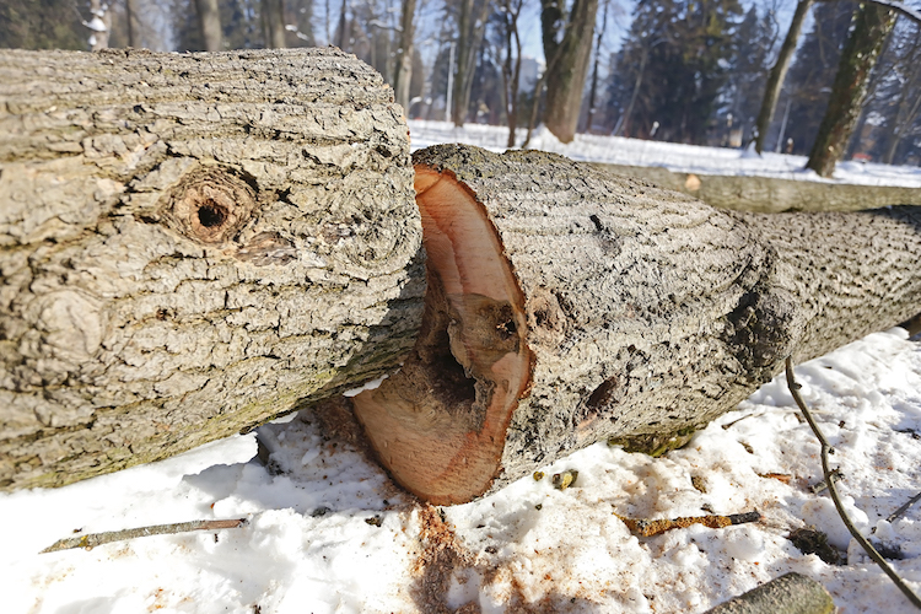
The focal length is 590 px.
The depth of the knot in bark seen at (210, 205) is 548 mm.
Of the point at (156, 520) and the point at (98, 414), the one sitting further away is the point at (156, 520).
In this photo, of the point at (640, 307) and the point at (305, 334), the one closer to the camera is the point at (305, 334).
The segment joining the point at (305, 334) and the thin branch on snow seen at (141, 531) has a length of 308 mm.
